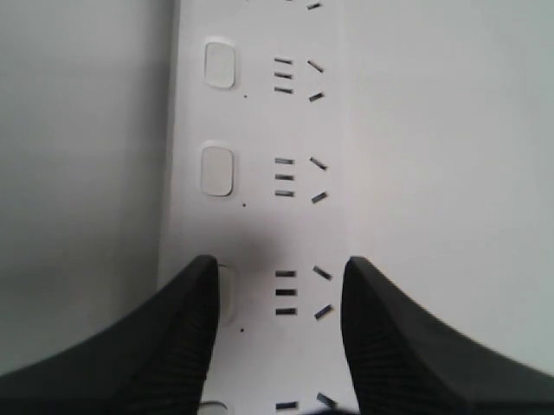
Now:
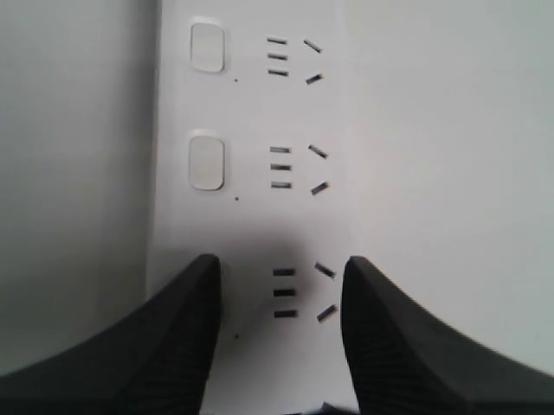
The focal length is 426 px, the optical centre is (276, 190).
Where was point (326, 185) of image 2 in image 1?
[325, 195]
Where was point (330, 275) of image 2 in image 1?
[327, 277]
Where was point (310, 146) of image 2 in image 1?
[311, 158]
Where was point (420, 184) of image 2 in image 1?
[411, 196]
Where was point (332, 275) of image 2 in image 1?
[329, 277]
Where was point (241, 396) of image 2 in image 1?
[243, 386]
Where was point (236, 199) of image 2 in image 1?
[243, 205]
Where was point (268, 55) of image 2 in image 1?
[275, 74]
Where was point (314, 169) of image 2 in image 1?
[315, 180]
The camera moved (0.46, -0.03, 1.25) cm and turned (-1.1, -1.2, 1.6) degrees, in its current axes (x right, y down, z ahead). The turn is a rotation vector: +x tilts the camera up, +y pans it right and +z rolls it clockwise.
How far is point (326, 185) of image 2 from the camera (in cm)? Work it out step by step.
Same point in image 1: (325, 195)
Lens distortion: small
With the camera's turn undone = (325, 195) rotated by (1.1, 1.2, -1.6) degrees = (334, 185)
Shift in x = 334 - 326 = 8 px, too small to triangulate
Depth by eye: about 15.2 cm
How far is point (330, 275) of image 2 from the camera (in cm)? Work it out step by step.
Same point in image 1: (327, 277)
Lens distortion: small
With the camera's turn undone = (327, 277) rotated by (1.1, 1.2, -1.6) degrees = (338, 267)
Shift in x = 338 - 330 = 8 px, too small to triangulate
Depth by eye: about 14.5 cm
